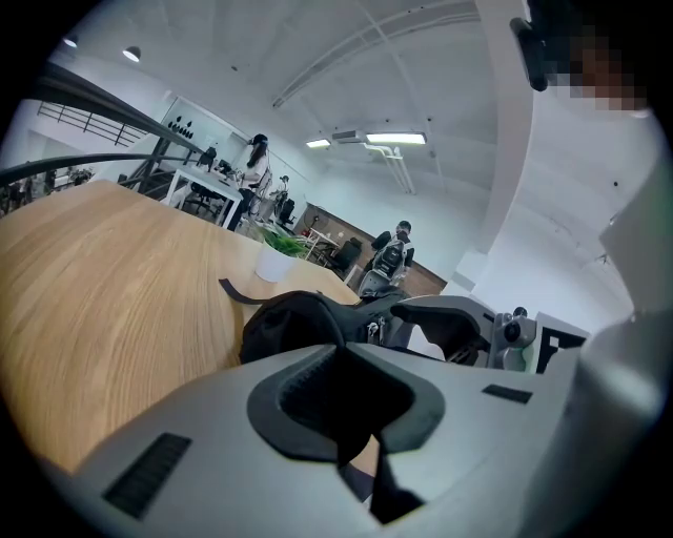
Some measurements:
Prompt: I'm trying to figure out if pixel (360,252) or the bag located at (289,321) is closer to the camera. Which?
Response: The bag located at (289,321).

